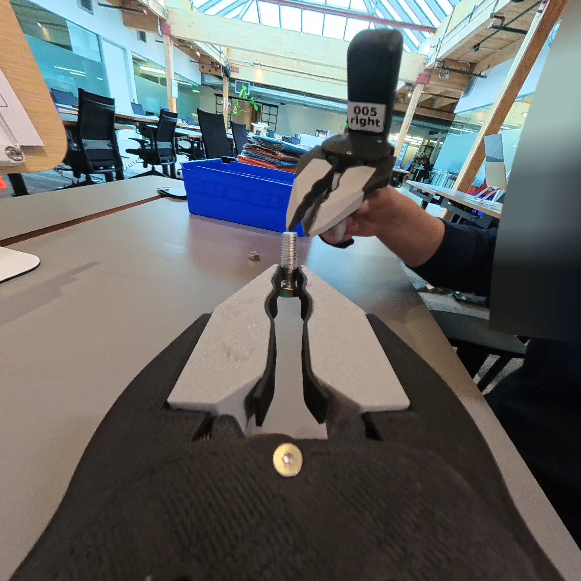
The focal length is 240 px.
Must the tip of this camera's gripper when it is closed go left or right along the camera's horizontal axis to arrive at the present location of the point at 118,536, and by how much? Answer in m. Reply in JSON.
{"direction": "left", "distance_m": 0.028}

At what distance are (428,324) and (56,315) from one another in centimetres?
42.0

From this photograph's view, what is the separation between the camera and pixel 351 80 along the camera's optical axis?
22.6 centimetres

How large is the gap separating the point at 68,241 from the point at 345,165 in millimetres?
399

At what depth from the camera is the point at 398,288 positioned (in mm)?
405

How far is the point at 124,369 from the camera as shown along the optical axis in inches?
7.73

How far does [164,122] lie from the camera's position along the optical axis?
3.145 metres

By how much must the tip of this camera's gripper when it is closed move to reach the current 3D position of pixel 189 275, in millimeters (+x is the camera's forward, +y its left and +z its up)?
(179, 137, 6)

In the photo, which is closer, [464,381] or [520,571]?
[520,571]

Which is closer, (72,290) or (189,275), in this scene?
(72,290)

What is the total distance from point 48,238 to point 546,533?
0.588 meters

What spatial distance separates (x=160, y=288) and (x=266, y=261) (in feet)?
0.551

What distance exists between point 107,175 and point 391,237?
3826 mm

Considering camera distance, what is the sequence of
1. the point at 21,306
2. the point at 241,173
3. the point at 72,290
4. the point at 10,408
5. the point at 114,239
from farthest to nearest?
the point at 241,173 > the point at 114,239 > the point at 72,290 > the point at 21,306 > the point at 10,408

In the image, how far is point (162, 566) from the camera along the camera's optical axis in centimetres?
3.8

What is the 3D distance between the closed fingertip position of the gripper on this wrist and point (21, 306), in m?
0.273

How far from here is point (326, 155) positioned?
256 millimetres

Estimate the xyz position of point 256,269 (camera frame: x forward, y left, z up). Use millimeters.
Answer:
(380, 53, 33)

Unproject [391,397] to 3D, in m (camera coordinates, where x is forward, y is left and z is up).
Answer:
(0.066, -0.027, -0.029)

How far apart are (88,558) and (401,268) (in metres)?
0.524

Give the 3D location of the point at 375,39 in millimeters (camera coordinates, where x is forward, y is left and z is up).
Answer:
(196, -68, 202)

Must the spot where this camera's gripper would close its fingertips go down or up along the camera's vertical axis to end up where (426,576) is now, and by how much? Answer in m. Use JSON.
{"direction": "down", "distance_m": 0.058}

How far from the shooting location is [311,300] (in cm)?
10.3

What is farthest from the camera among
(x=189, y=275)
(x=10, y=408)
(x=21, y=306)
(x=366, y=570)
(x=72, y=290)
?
(x=189, y=275)

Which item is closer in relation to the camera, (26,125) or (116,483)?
(116,483)

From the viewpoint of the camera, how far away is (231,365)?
2.93 inches

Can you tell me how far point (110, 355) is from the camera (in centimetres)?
20.6
